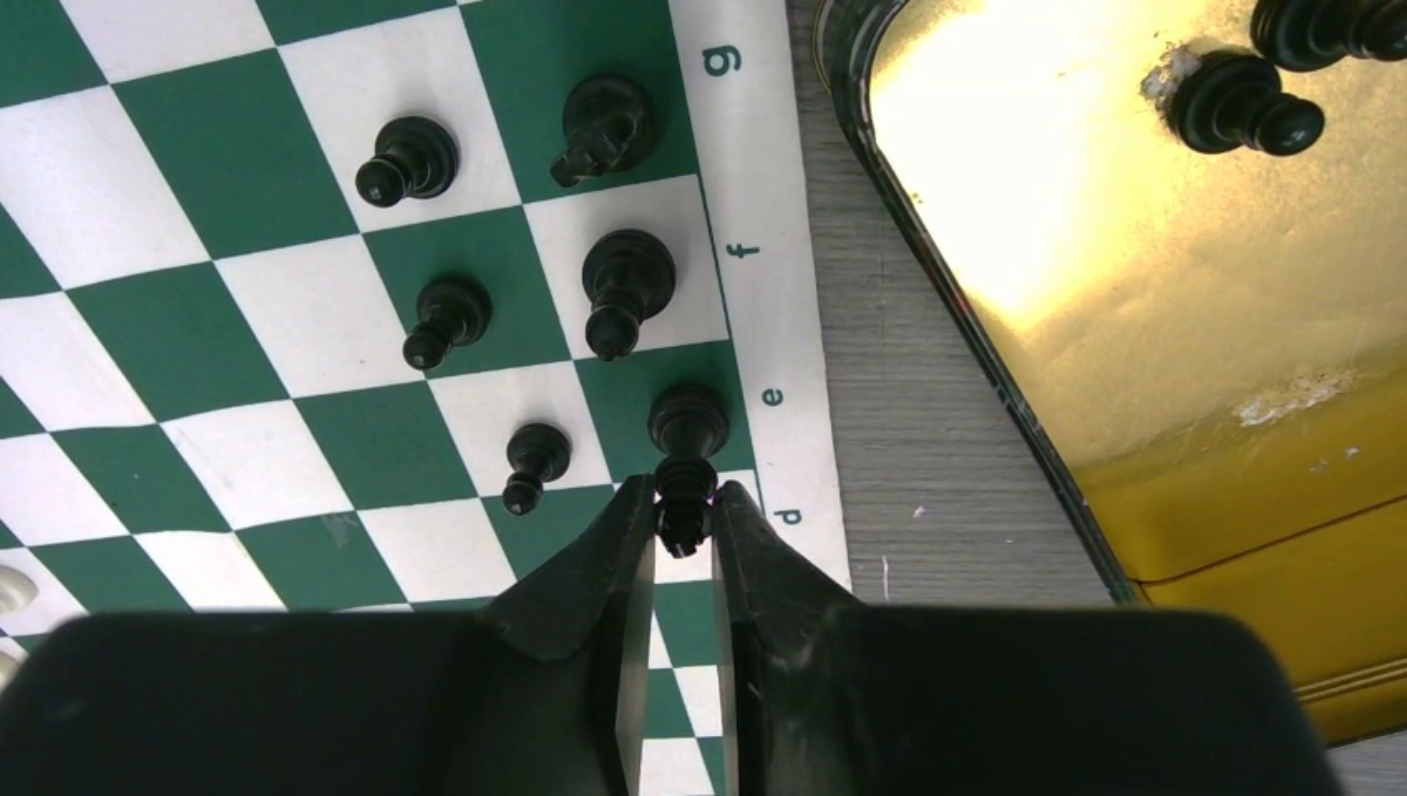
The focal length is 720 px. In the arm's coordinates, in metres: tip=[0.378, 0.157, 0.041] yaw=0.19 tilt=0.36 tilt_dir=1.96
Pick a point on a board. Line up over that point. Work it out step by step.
Board: at (246, 468)
Spot straight below the gripper: (685, 456)
Offset right in the image: about -0.121 m
Offset up in the image: about -0.021 m
Image right, in the arm's axes = (cos(yaw), sin(yaw)) = (cos(0.19), sin(0.19)) = (0.982, 0.189)
Image up, in the arm's axes = (-sin(yaw), cos(yaw)) = (-0.189, 0.982)
Move = offset right * image right + offset up * image up = -0.121 * (0.982, 0.189) + (-0.021) * (-0.189, 0.982) = (-0.115, -0.043) m
New position = tip + move = (0.378, 0.157) + (-0.115, -0.043) = (0.263, 0.114) m
Distance to move = sqrt((-0.115)^2 + (-0.043)^2) = 0.123 m
Already lined up (within 0.02 m)? 0.123 >= 0.02, so no
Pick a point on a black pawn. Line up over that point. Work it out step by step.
Black pawn: at (412, 166)
Spot straight below the gripper: (685, 456)
Offset right in the image: about -0.051 m
Offset up in the image: about 0.062 m
Image right, in the arm's axes = (cos(yaw), sin(yaw)) = (cos(0.19), sin(0.19)) = (0.982, 0.189)
Image up, in the arm's axes = (-sin(yaw), cos(yaw)) = (-0.189, 0.982)
Move = offset right * image right + offset up * image up = -0.051 * (0.982, 0.189) + 0.062 * (-0.189, 0.982) = (-0.062, 0.051) m
New position = tip + move = (0.378, 0.157) + (-0.062, 0.051) = (0.316, 0.208) m
Distance to move = sqrt((-0.062)^2 + 0.051^2) = 0.080 m
Already lined up (within 0.02 m)? 0.080 >= 0.02, so no
